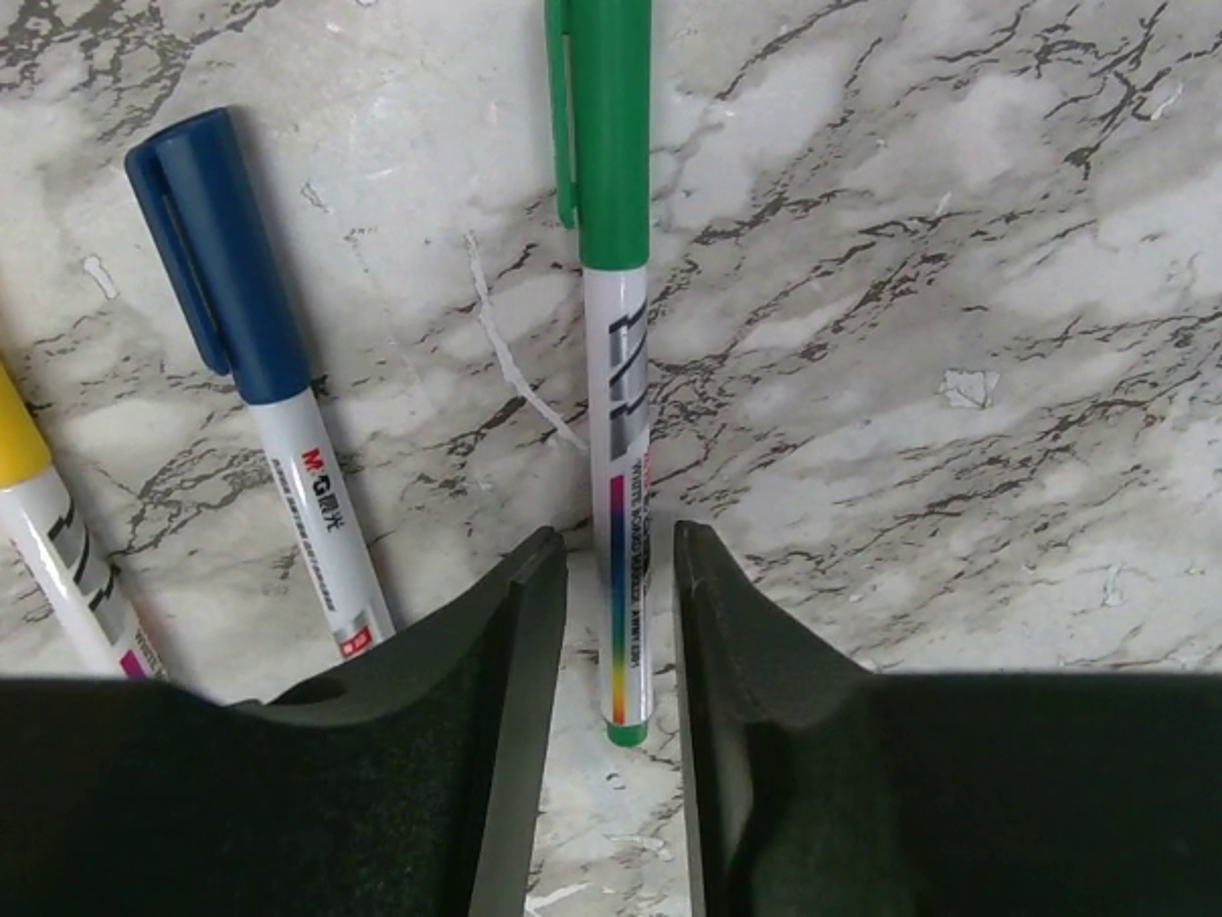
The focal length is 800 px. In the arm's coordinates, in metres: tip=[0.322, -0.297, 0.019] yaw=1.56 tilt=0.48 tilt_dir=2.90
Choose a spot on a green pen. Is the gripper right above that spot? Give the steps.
Green pen: at (622, 555)
Spot straight below the gripper: (616, 540)
Offset right in the picture ~ 0.001 m
Offset up in the picture ~ -0.001 m
Picture right, in the arm's axes = (cos(yaw), sin(yaw)) = (cos(1.56), sin(1.56)) = (0.011, 1.000)
Picture up, in the arm's axes = (-sin(yaw), cos(yaw)) = (-1.000, 0.011)
Move = offset right * picture right + offset up * picture up = 0.001 * (0.011, 1.000) + (-0.001) * (-1.000, 0.011) = (0.001, 0.001) m
Target = tip + move = (0.322, -0.297) + (0.001, 0.001) = (0.323, -0.296) m
Length of the move = sqrt(0.001**2 + 0.001**2) = 0.001 m
Lined up (within 0.02 m)? 0.001 < 0.02, so yes
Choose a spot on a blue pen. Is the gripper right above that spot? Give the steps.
Blue pen: at (326, 533)
Spot straight below the gripper: (616, 540)
Offset right in the picture ~ -0.049 m
Offset up in the picture ~ 0.008 m
Picture right, in the arm's axes = (cos(yaw), sin(yaw)) = (cos(1.56), sin(1.56)) = (0.011, 1.000)
Picture up, in the arm's axes = (-sin(yaw), cos(yaw)) = (-1.000, 0.011)
Move = offset right * picture right + offset up * picture up = -0.049 * (0.011, 1.000) + 0.008 * (-1.000, 0.011) = (-0.009, -0.049) m
Target = tip + move = (0.322, -0.297) + (-0.009, -0.049) = (0.313, -0.346) m
Length of the move = sqrt((-0.009)**2 + (-0.049)**2) = 0.050 m
Lined up (within 0.02 m)? 0.050 >= 0.02, so no
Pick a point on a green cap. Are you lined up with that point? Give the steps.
Green cap: at (601, 110)
Spot straight below the gripper: (616, 540)
Offset right in the picture ~ -0.001 m
Offset up in the picture ~ 0.074 m
Picture right, in the arm's axes = (cos(yaw), sin(yaw)) = (cos(1.56), sin(1.56)) = (0.011, 1.000)
Picture up, in the arm's axes = (-sin(yaw), cos(yaw)) = (-1.000, 0.011)
Move = offset right * picture right + offset up * picture up = -0.001 * (0.011, 1.000) + 0.074 * (-1.000, 0.011) = (-0.074, 0.000) m
Target = tip + move = (0.322, -0.297) + (-0.074, 0.000) = (0.248, -0.297) m
Length of the move = sqrt((-0.074)**2 + 0.000**2) = 0.074 m
Lined up (within 0.02 m)? 0.074 >= 0.02, so no
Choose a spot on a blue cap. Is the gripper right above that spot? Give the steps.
Blue cap: at (213, 249)
Spot straight below the gripper: (616, 540)
Offset right in the picture ~ -0.057 m
Offset up in the picture ~ 0.056 m
Picture right, in the arm's axes = (cos(yaw), sin(yaw)) = (cos(1.56), sin(1.56)) = (0.011, 1.000)
Picture up, in the arm's axes = (-sin(yaw), cos(yaw)) = (-1.000, 0.011)
Move = offset right * picture right + offset up * picture up = -0.057 * (0.011, 1.000) + 0.056 * (-1.000, 0.011) = (-0.057, -0.056) m
Target = tip + move = (0.322, -0.297) + (-0.057, -0.056) = (0.265, -0.353) m
Length of the move = sqrt((-0.057)**2 + (-0.056)**2) = 0.080 m
Lined up (within 0.02 m)? 0.080 >= 0.02, so no
